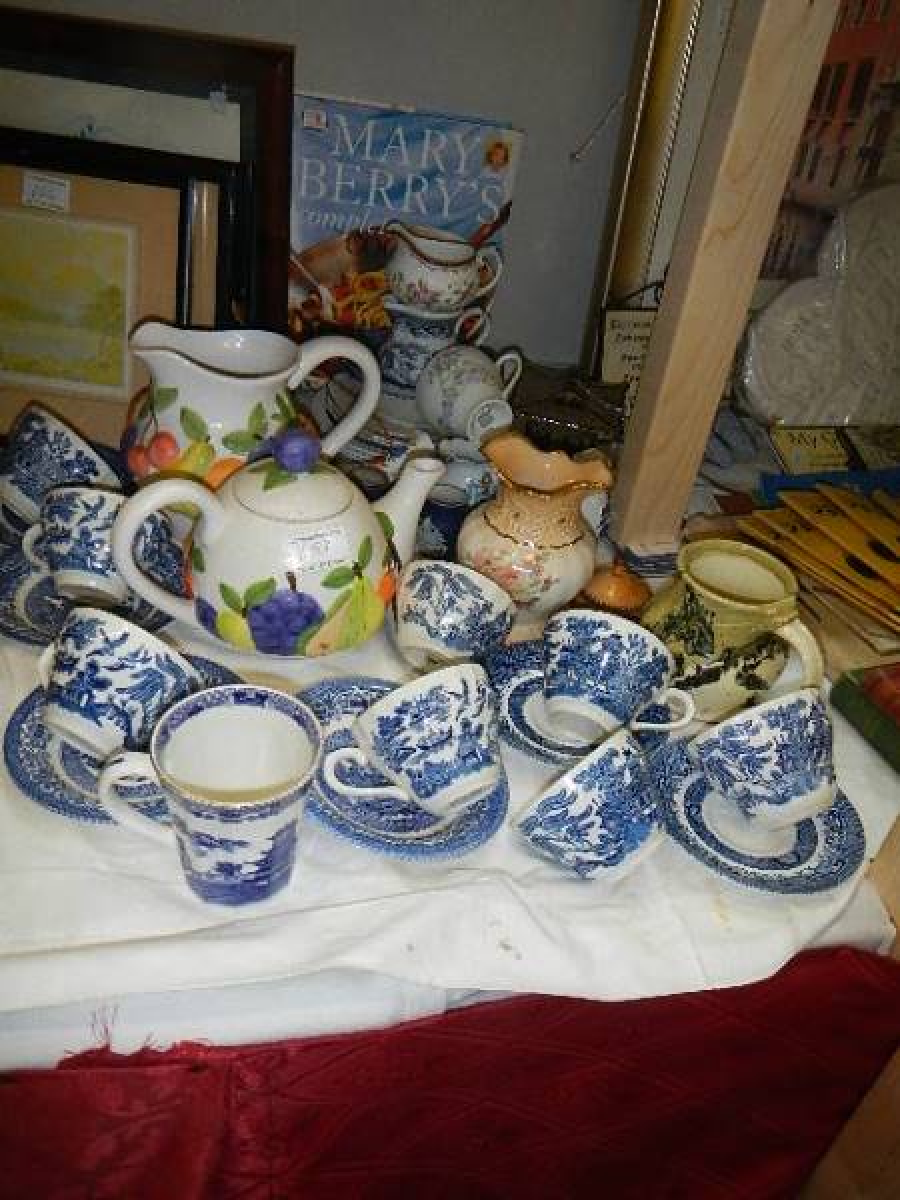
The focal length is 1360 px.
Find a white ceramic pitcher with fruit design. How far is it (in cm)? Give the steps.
Pixel: (229, 397)
Opposite edges: (129, 421), (377, 367)
Size in pixels = sqrt((377 - 129)^2 + (421 - 367)^2) = 254 px
Physical size: about 18.0 cm
Depth = focal length * physical size / size in pixels = 1360 * 18.0 / 254 = 96.4 cm
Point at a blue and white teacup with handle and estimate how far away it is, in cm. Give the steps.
Pixel: (227, 789)
Opposite edges: (207, 901), (245, 685)
Size in pixels = sqrt((245 - 207)^2 + (901 - 685)^2) = 219 px
Physical size: about 13.1 cm
Depth = focal length * physical size / size in pixels = 1360 * 13.1 / 219 = 81.4 cm
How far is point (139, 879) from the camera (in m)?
0.822
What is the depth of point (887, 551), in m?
1.153
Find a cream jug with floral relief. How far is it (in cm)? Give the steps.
Pixel: (535, 527)
Opposite edges: (527, 635), (539, 451)
Size in pixels = sqrt((539 - 527)^2 + (635 - 451)^2) = 184 px
Physical size: about 13.7 cm
Depth = focal length * physical size / size in pixels = 1360 * 13.7 / 184 = 101.3 cm
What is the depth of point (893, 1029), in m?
0.926
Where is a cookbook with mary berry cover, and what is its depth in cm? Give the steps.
Pixel: (379, 193)
Opposite edges: (289, 301), (481, 119)
Size in pixels = sqrt((481 - 289)^2 + (301 - 119)^2) = 265 px
Physical size: about 25.2 cm
Depth = focal length * physical size / size in pixels = 1360 * 25.2 / 265 = 129.3 cm
